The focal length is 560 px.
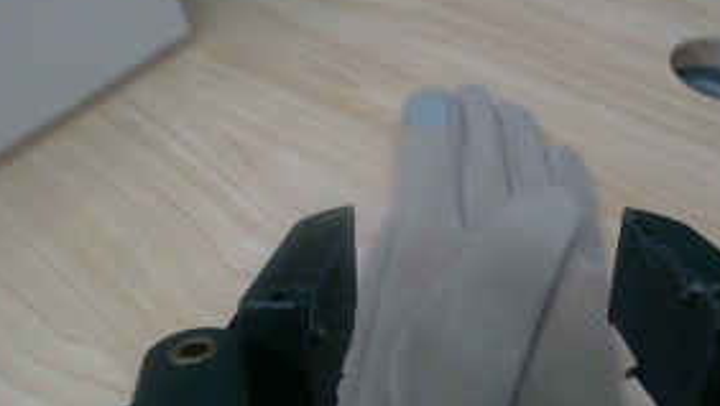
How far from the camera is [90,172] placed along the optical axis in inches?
9.75

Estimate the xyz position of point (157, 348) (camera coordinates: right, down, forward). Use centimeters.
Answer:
(-2.5, 1.8, 7.1)

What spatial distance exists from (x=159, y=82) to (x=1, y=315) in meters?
0.126

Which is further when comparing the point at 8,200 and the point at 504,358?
the point at 8,200

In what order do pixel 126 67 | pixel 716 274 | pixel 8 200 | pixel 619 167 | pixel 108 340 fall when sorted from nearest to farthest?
pixel 716 274 → pixel 108 340 → pixel 619 167 → pixel 8 200 → pixel 126 67

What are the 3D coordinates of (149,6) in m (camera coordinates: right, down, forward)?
(-0.097, -0.092, 0.278)

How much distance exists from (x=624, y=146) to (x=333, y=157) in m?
0.122

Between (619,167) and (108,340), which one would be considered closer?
(108,340)

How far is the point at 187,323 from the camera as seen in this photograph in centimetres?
19.4

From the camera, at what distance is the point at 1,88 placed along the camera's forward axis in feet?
0.802

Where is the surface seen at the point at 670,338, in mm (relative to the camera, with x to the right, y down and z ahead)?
(45, 20, 75)

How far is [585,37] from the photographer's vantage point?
0.895 feet

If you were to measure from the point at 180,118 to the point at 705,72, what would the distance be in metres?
0.246

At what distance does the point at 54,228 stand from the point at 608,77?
9.63 inches

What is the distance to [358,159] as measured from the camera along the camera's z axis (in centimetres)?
23.5

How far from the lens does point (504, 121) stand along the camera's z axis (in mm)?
229

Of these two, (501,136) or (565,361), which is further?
(501,136)

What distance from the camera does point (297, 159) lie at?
23.9 cm

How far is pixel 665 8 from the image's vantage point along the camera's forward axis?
282 millimetres

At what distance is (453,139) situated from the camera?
0.691 ft

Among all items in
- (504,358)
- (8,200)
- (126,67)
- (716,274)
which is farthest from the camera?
(126,67)

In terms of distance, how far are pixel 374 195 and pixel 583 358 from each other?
0.101 metres

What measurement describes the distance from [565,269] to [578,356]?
28 millimetres
